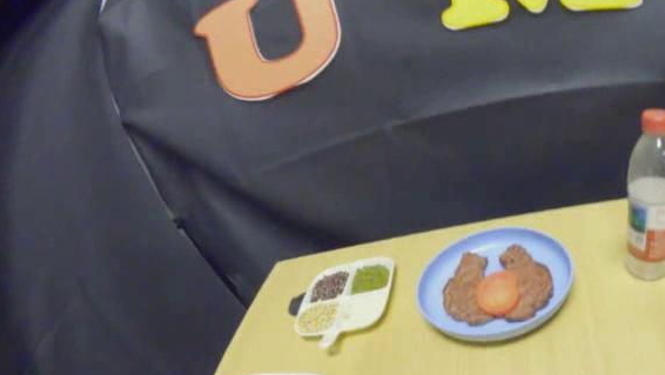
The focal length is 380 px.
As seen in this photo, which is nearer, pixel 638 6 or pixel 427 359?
pixel 427 359

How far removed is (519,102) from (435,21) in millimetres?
232

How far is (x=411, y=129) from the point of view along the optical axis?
0.692 m

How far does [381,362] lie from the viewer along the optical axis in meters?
0.402

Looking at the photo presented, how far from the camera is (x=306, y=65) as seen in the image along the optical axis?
70.6 cm

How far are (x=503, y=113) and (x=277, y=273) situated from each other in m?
0.548

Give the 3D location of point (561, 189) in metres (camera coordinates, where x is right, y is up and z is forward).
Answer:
(0.424, 0.009, 0.623)

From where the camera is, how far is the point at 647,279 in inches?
12.48

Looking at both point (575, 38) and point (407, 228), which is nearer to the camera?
point (575, 38)

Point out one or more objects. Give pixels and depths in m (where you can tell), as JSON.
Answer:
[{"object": "clear plastic bottle", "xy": [653, 196]}, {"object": "blue round plate", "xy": [496, 286], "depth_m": 0.397}]

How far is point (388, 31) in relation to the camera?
0.636m

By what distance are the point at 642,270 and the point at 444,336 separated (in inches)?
10.28

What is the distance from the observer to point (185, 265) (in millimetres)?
842

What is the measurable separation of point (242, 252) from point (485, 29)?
749 mm

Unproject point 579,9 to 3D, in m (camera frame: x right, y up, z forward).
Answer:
(0.356, 0.388, 0.489)

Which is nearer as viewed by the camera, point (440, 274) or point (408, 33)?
point (440, 274)

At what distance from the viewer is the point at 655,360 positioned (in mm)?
222

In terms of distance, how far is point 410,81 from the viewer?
660mm
